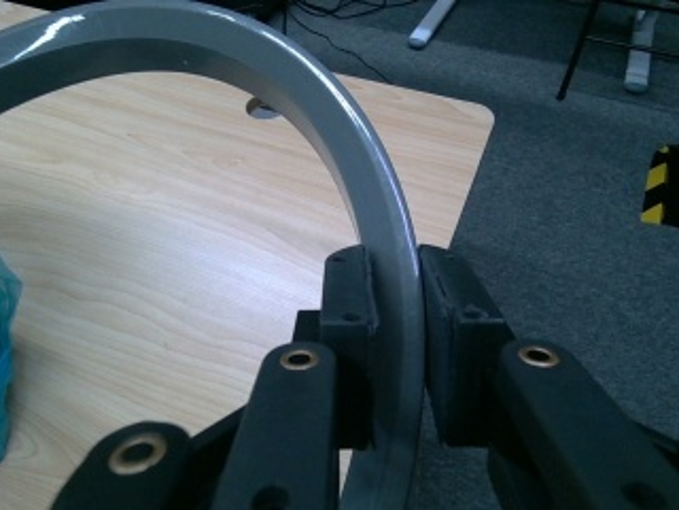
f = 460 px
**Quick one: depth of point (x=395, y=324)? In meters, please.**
It's about 0.09 m away.

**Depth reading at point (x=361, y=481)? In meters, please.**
About 0.09 m.

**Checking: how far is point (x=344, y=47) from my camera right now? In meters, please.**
1.77 m.

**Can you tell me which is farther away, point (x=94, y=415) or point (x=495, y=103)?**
Point (x=495, y=103) is further.

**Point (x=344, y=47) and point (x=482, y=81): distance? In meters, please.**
That's roughly 0.54 m.

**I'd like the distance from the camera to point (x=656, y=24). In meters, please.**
I'd say 1.74 m.

